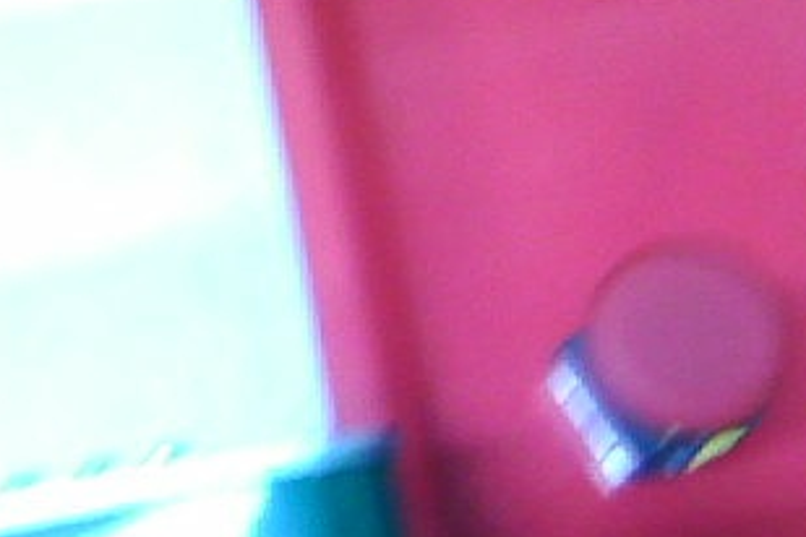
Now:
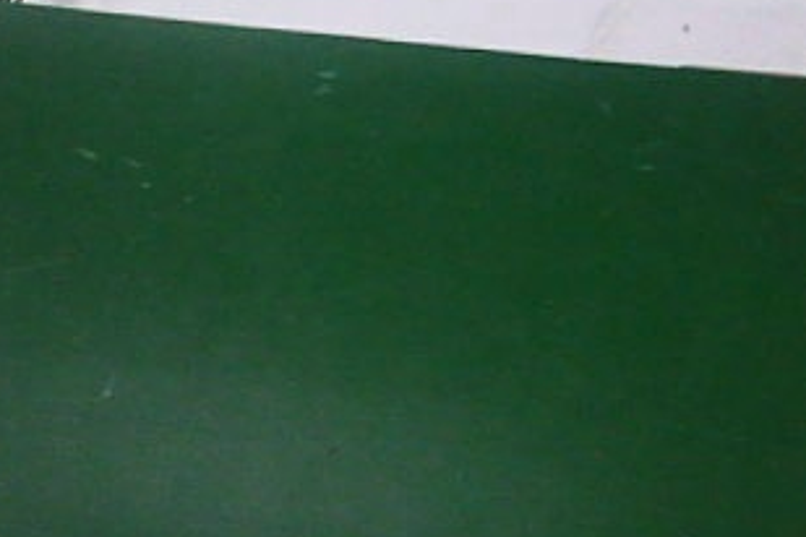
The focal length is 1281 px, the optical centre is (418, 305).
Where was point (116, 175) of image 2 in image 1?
out of view
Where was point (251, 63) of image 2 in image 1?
out of view
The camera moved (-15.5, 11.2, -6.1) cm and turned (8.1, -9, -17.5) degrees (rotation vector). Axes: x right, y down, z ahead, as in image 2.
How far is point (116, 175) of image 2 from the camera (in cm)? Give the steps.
Match in image 1: out of view, so can't triangulate
Estimated depth ~ 30.8 cm
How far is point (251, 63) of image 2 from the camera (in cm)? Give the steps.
Match in image 1: out of view, so can't triangulate
Estimated depth ~ 31.6 cm
